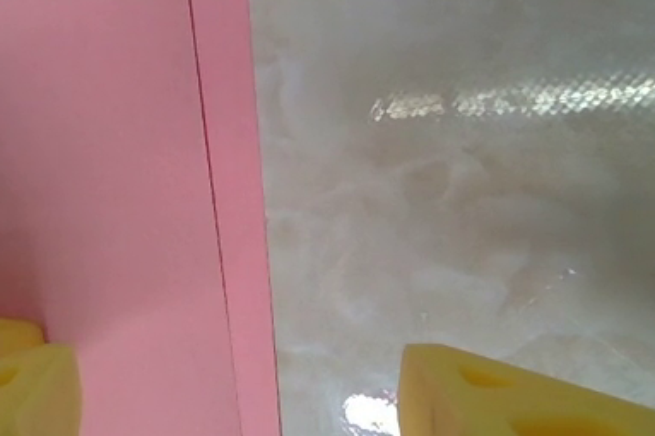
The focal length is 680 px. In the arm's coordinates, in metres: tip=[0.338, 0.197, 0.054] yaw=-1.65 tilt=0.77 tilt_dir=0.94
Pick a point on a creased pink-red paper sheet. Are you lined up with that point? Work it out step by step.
Creased pink-red paper sheet: at (108, 226)
Spot straight below the gripper: (389, 292)
Error right in the picture ~ -0.062 m
Error up in the picture ~ 0.007 m
Picture right, in the arm's axes = (cos(yaw), sin(yaw)) = (cos(-1.65), sin(-1.65)) = (-0.079, -0.997)
Picture up, in the arm's axes = (-sin(yaw), cos(yaw)) = (0.997, -0.079)
Move = error right * picture right + error up * picture up = -0.062 * (-0.079, -0.997) + 0.007 * (0.997, -0.079) = (0.012, 0.061) m
New position = tip + move = (0.338, 0.197) + (0.012, 0.061) = (0.350, 0.258) m
Distance to move = sqrt(0.012**2 + 0.061**2) = 0.062 m
Lined up (within 0.02 m)? 0.062 >= 0.02, so no
